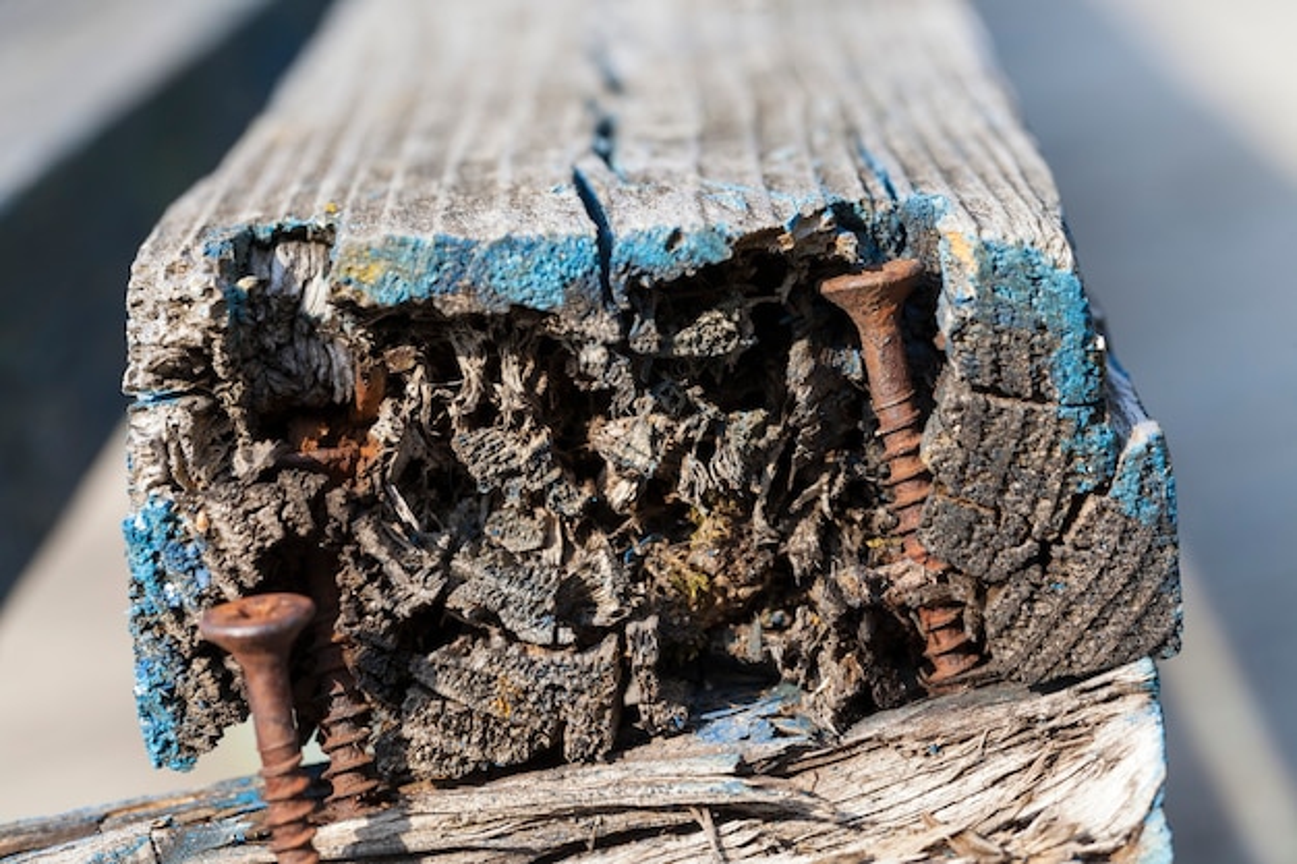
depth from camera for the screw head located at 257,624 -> 17.6 centimetres
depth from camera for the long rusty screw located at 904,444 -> 19.0 centimetres
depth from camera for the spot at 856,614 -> 19.8 centimetres
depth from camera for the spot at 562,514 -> 19.3 centimetres
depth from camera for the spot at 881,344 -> 18.8 centimetres
